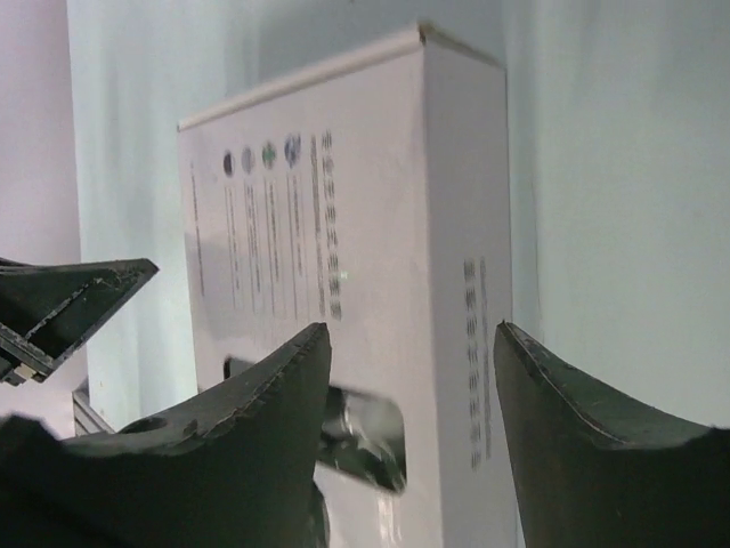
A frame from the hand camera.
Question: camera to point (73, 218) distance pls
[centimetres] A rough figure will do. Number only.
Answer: 75

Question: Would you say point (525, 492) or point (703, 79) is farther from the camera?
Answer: point (703, 79)

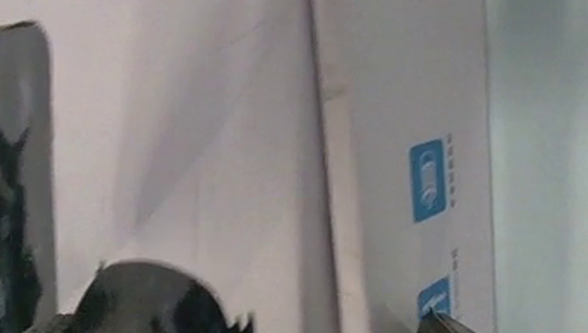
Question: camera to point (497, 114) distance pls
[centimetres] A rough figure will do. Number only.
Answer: 18

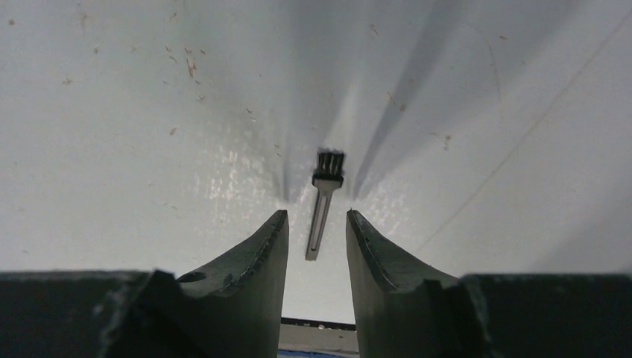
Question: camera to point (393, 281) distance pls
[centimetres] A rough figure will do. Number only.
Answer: 7

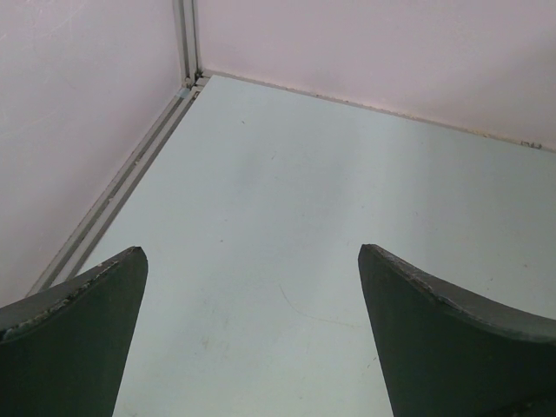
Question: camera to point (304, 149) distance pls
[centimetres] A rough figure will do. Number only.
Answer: 59

